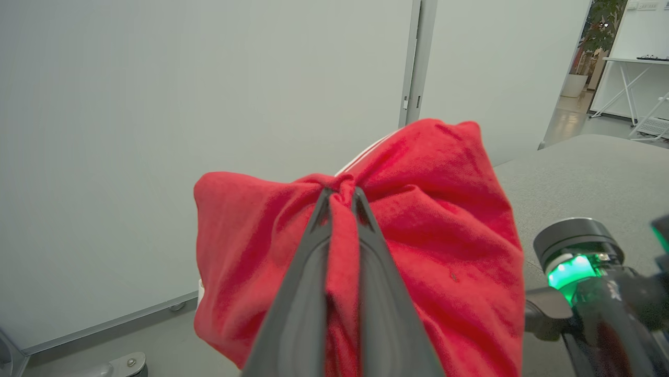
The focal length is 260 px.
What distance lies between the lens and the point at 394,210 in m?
0.10

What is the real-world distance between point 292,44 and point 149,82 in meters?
0.26

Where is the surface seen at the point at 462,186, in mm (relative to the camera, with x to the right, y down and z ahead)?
(49, 3, 100)

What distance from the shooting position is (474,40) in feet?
2.49

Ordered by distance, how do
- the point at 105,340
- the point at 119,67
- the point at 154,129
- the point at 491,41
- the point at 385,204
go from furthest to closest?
the point at 491,41 > the point at 105,340 > the point at 154,129 > the point at 119,67 > the point at 385,204

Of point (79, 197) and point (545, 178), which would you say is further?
point (545, 178)

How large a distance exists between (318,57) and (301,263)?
546 millimetres

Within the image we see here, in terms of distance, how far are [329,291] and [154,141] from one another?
50.4cm

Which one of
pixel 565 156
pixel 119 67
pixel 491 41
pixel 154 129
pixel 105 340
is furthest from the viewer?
pixel 491 41

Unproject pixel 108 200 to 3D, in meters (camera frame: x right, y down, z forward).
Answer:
(-0.407, 0.038, 0.440)

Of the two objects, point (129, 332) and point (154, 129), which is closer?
point (154, 129)

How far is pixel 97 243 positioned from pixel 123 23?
1.258 feet

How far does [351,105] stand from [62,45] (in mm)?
517

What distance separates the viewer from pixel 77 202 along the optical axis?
41.5cm

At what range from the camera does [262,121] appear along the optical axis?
532 millimetres

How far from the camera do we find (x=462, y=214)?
3.76 inches

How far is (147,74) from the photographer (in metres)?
0.40

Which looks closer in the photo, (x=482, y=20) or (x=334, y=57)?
(x=334, y=57)

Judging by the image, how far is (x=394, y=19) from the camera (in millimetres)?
600

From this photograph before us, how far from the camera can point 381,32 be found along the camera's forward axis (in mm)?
595

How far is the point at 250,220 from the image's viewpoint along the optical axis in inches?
4.25

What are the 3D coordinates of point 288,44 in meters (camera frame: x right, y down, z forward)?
(-0.093, -0.263, 0.497)

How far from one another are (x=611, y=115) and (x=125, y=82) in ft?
16.12
